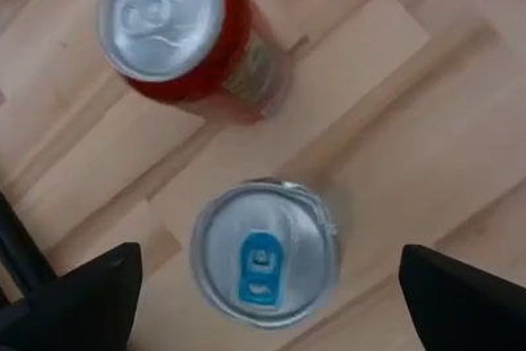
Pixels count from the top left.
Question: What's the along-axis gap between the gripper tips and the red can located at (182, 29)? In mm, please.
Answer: The forward distance from the fingertips along the approach axis to the red can located at (182, 29) is 74 mm.

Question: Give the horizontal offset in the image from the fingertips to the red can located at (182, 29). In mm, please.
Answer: To line the gripper up with the red can located at (182, 29), it needs to move 30 mm to the left.

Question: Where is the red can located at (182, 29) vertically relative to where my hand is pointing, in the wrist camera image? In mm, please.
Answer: The vertical component of the red can located at (182, 29)'s offset from the gripper axis, in the wrist image, is 57 mm up.

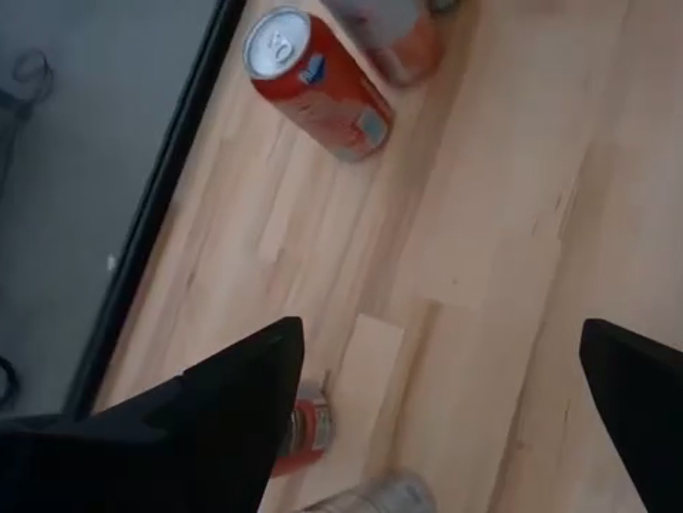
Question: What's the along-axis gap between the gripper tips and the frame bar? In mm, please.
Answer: The forward distance from the fingertips along the approach axis to the frame bar is 363 mm.

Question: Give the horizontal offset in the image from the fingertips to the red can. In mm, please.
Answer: To line the gripper up with the red can, it needs to move 67 mm to the left.

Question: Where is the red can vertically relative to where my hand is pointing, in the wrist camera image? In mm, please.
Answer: The vertical component of the red can's offset from the gripper axis, in the wrist image, is 62 mm up.

